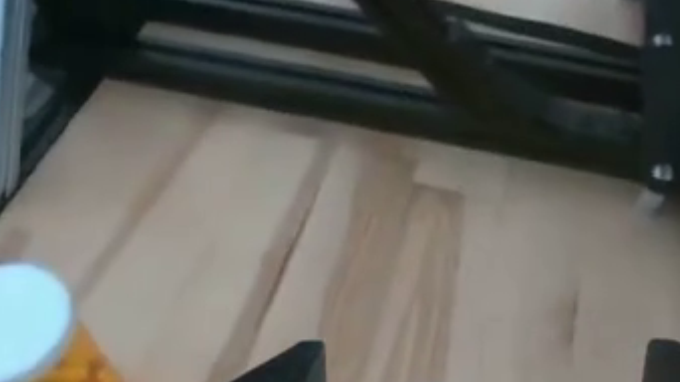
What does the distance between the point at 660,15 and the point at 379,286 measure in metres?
0.25

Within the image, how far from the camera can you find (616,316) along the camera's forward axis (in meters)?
0.28

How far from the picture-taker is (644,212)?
0.32m

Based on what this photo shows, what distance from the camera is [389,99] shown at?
0.36m

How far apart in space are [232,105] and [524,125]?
16.4cm

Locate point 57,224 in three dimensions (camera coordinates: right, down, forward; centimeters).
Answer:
(-13.5, 1.7, 33.2)

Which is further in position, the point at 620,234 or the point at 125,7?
the point at 125,7

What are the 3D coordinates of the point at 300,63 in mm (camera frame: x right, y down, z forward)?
(-21, -73, 388)

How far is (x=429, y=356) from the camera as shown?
0.893 ft

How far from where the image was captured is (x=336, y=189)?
33.8 cm

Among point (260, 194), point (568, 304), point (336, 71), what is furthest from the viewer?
point (336, 71)

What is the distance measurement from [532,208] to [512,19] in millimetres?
146

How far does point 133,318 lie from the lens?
29.4cm

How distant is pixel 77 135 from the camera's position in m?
0.37

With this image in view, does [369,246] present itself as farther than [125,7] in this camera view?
No

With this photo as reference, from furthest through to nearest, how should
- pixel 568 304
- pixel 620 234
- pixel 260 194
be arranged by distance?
1. pixel 260 194
2. pixel 620 234
3. pixel 568 304

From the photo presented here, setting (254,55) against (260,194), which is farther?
(254,55)

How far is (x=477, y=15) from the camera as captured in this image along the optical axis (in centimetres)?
41.7

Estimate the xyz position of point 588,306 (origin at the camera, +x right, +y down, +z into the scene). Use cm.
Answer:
(11.5, 5.3, 28.3)

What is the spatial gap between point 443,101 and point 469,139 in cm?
2.5

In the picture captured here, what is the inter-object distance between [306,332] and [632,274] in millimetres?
156

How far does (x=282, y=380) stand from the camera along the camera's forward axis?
8.7 centimetres

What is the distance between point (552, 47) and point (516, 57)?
26mm
